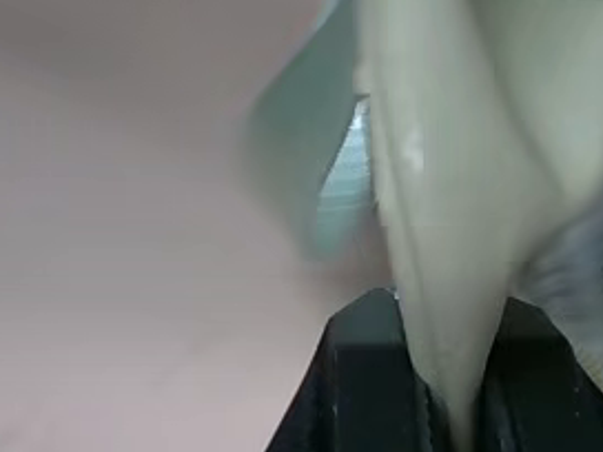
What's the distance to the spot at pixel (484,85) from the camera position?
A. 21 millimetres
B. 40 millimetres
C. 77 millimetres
C

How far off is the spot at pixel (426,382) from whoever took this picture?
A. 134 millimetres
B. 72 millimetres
B

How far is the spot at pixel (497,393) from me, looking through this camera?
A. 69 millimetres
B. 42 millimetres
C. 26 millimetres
A

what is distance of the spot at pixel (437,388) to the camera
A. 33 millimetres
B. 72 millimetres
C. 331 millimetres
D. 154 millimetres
B

